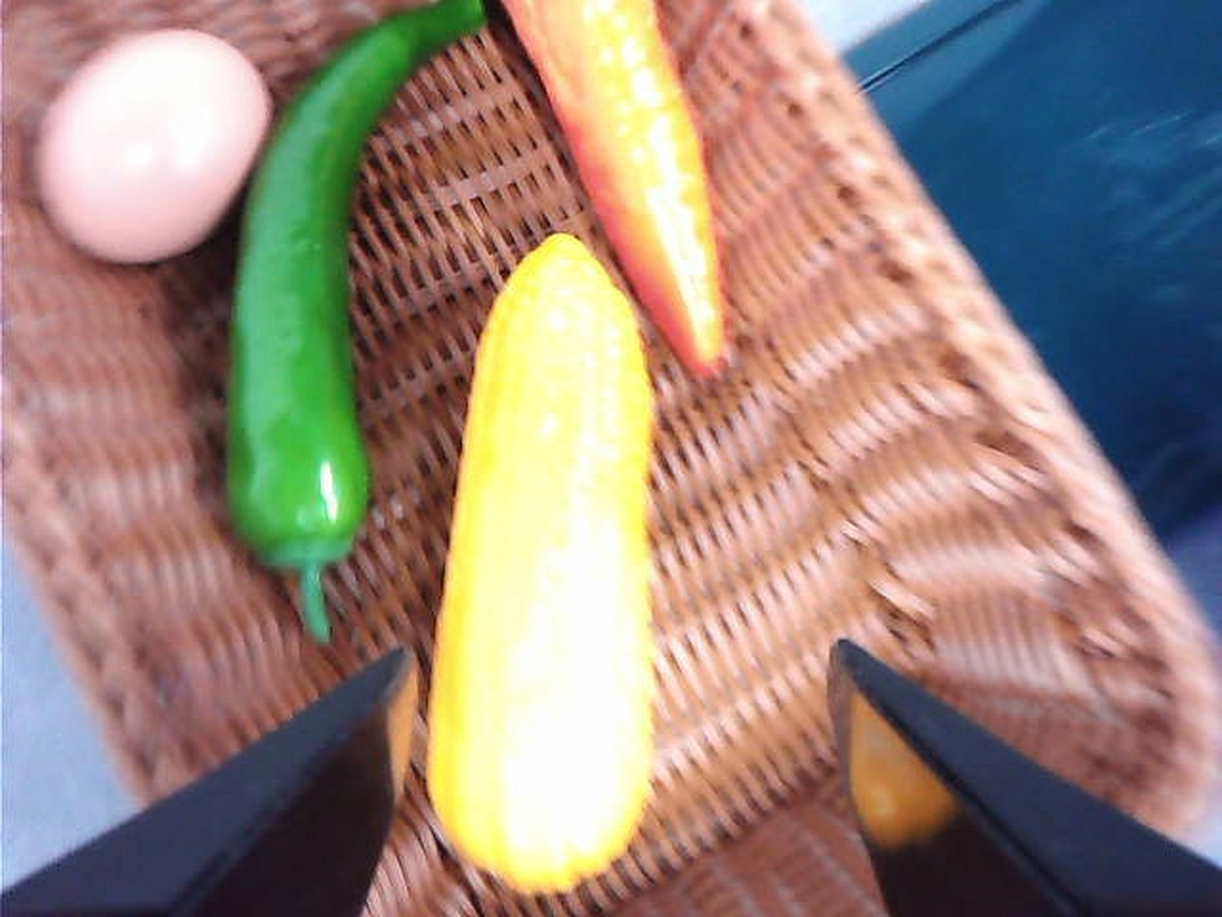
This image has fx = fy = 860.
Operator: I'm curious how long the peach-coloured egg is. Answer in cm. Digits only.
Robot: 6.1
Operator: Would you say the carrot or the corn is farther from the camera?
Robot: carrot
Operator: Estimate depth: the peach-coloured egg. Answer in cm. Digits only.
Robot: 20.3
